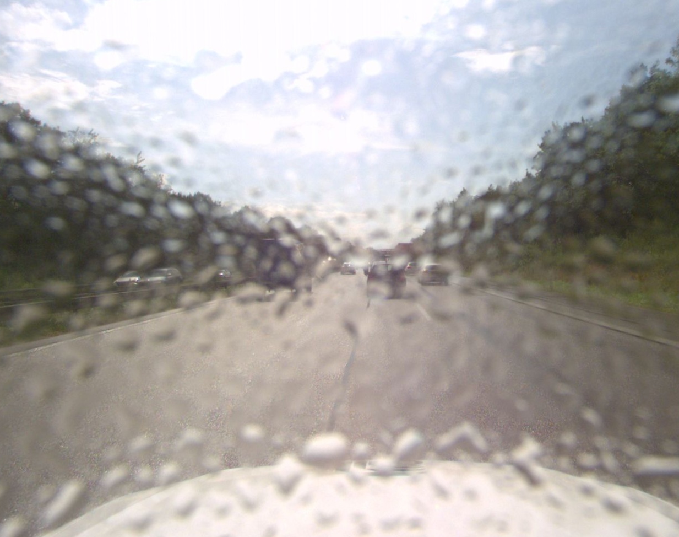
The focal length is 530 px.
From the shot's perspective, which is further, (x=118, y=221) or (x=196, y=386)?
(x=118, y=221)

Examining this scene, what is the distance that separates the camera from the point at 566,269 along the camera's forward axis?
33945 millimetres

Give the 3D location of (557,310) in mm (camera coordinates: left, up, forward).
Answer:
(-6416, -1214, 15274)

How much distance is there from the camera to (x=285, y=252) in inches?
917

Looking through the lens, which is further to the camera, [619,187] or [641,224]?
[619,187]

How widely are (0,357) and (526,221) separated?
55.3 metres

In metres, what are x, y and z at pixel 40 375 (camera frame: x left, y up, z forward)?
(4.13, -1.46, 7.74)

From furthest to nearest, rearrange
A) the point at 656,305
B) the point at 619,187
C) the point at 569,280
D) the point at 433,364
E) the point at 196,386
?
1. the point at 619,187
2. the point at 569,280
3. the point at 656,305
4. the point at 433,364
5. the point at 196,386

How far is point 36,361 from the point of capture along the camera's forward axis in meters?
8.84

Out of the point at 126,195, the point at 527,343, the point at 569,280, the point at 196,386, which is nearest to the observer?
the point at 196,386

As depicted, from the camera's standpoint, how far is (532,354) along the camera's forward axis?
27.3 ft

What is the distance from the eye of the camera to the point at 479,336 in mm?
10473

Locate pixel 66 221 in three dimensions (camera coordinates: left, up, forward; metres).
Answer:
(32.68, 5.61, 66.64)

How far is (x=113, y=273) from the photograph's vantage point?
6648 cm

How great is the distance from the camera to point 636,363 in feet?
24.2

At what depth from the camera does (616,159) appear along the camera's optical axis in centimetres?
3081

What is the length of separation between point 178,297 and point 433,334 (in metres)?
12.9

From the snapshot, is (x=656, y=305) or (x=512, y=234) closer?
(x=656, y=305)

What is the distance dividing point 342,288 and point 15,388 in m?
26.1

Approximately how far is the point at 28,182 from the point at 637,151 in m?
58.6

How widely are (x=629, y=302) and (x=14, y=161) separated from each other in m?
61.1

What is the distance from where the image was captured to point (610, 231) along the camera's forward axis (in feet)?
122

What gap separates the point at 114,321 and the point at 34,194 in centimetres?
6156
